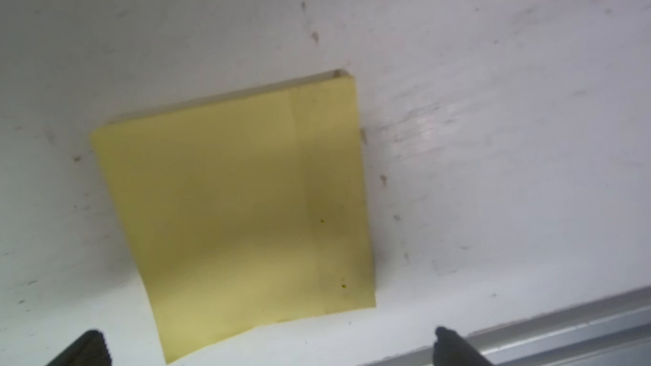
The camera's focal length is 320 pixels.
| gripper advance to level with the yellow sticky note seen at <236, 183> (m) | 0.027 |
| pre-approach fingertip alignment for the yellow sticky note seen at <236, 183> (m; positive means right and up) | -0.013, +0.037 |
